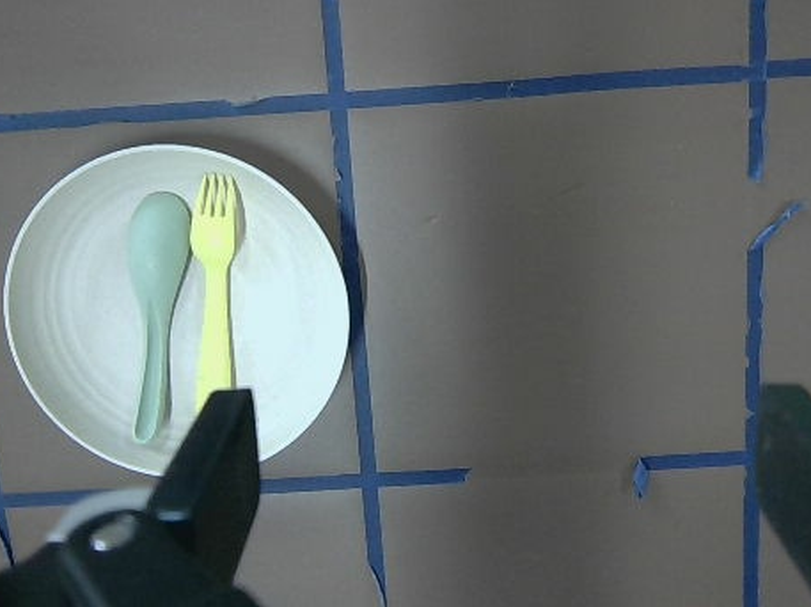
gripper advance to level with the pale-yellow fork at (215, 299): 31 centimetres
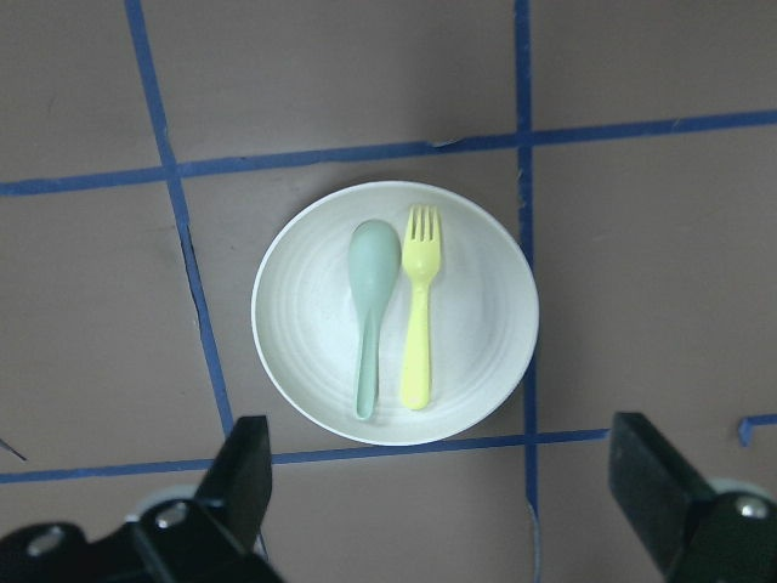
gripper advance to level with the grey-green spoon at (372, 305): 24 centimetres
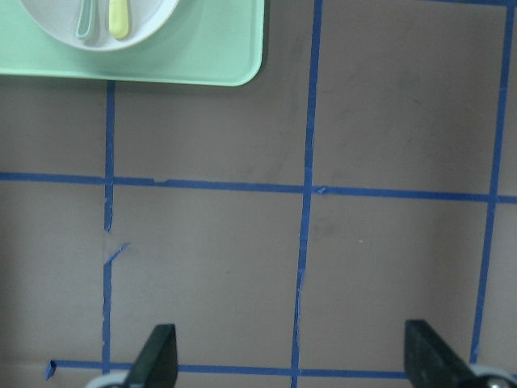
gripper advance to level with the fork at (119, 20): 29 centimetres
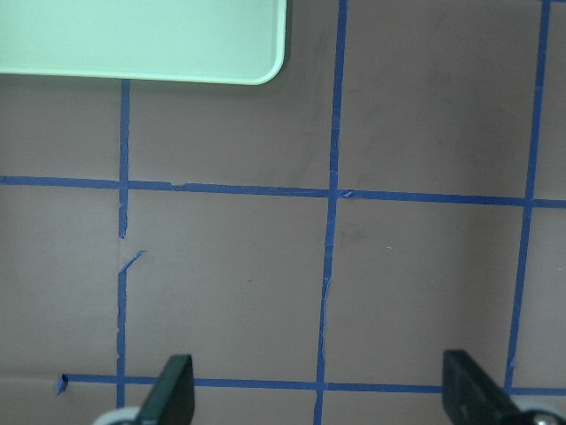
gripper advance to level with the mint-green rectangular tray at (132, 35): 32 centimetres
